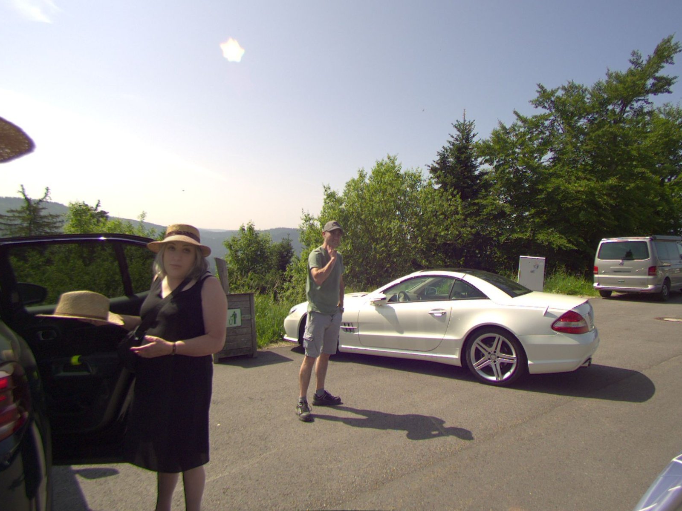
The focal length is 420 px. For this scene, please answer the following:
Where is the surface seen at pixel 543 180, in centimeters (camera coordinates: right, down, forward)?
(836, -297, 1732)

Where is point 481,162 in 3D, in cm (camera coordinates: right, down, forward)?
(689, -440, 2058)

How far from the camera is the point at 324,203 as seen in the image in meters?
22.0

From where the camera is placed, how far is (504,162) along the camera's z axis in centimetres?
1959

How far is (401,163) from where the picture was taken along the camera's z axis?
18102 mm

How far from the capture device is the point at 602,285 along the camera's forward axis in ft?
44.8

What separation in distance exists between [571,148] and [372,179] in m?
8.11

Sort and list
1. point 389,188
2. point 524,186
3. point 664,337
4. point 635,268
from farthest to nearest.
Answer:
point 524,186 → point 389,188 → point 635,268 → point 664,337

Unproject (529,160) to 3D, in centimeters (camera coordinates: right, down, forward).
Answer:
(777, -378, 1731)

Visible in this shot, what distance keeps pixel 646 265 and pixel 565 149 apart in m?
7.14

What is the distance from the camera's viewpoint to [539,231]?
58.7 feet

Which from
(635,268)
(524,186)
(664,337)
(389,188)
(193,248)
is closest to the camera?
(193,248)

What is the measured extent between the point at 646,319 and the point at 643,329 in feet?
4.81

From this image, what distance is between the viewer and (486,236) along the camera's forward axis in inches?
791

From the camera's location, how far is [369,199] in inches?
756

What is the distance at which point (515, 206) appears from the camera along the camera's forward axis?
19126mm

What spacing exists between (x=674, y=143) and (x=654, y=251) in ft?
48.7

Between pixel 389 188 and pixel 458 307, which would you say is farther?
pixel 389 188

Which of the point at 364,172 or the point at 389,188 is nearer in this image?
the point at 389,188

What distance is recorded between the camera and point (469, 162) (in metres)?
21.2

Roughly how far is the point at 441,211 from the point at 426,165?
415cm

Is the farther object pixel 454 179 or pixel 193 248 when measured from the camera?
pixel 454 179

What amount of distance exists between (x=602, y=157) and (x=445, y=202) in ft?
22.7
